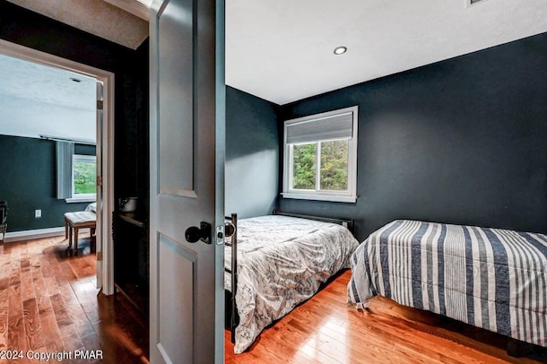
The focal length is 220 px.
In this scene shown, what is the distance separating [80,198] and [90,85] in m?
2.98

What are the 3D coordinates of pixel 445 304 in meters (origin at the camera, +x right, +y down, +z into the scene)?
(1.20, 0.85, 1.52)

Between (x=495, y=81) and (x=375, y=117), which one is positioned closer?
(x=495, y=81)

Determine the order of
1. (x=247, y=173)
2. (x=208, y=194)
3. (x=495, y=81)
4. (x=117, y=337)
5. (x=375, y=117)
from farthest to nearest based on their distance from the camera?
(x=247, y=173)
(x=375, y=117)
(x=495, y=81)
(x=117, y=337)
(x=208, y=194)

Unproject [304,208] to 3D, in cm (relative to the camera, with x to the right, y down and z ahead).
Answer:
(49, 41, 345)

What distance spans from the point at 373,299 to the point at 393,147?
5.54 ft

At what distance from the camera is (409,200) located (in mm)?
2513

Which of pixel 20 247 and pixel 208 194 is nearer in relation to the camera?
pixel 208 194

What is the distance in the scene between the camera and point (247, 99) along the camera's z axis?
10.6ft

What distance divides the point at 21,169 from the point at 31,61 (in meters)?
3.84

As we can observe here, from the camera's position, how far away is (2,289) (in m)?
2.13

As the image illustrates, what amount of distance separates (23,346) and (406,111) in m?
3.80

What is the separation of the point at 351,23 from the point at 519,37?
1556 mm

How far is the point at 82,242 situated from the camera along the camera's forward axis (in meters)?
3.87

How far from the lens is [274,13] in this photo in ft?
5.59

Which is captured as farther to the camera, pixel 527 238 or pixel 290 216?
pixel 290 216

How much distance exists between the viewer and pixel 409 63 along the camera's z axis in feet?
7.76

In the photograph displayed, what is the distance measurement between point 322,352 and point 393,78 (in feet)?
9.39

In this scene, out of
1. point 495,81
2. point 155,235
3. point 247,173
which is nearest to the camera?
point 155,235

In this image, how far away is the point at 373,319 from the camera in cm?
177

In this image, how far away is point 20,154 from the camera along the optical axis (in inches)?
163

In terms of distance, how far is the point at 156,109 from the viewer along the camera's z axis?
1.13m

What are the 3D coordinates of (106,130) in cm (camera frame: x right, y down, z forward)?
(-154, -48, 205)
